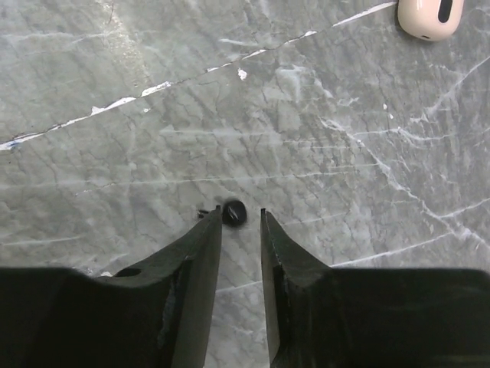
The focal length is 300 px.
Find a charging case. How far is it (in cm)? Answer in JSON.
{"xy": [429, 19], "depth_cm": 21.0}
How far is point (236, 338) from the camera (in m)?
0.213
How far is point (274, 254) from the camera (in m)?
0.092
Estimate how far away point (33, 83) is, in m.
0.142
